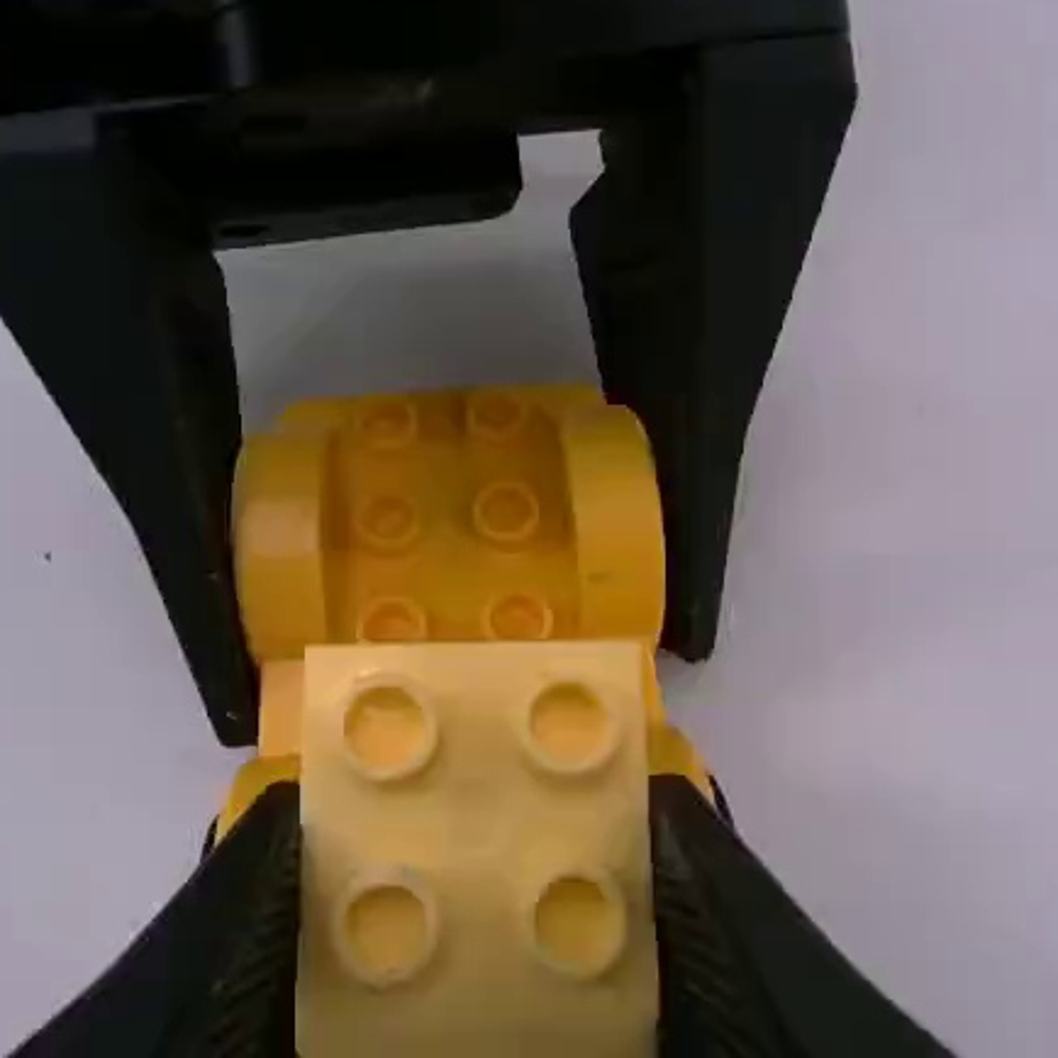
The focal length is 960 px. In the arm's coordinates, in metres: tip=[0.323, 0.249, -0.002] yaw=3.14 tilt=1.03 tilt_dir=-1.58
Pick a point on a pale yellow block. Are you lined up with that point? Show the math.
Pale yellow block: pixel (481, 852)
Going straight down, the gripper lands at: (490, 834)
Gap right in the image ≈ -0.001 m
Gap up in the image ≈ -0.004 m
Image right, in the arm's axes = (cos(yaw), sin(yaw)) = (cos(3.14), sin(3.14)) = (-1.000, 0.002)
Image up, in the arm's axes = (-sin(yaw), cos(yaw)) = (-0.002, -1.000)
Move = gap right × image right + gap up × image up = -0.001 × (-1.000, 0.002) + (-0.004) × (-0.002, -1.000) = (0.001, 0.004) m
Target = tip + move = (0.323, 0.249) + (0.001, 0.004) = (0.324, 0.253) m
Length of the move = √(0.001² + 0.004²) = 0.004 m
Lined up (within 0.02 m)? 0.004 < 0.02, so yes
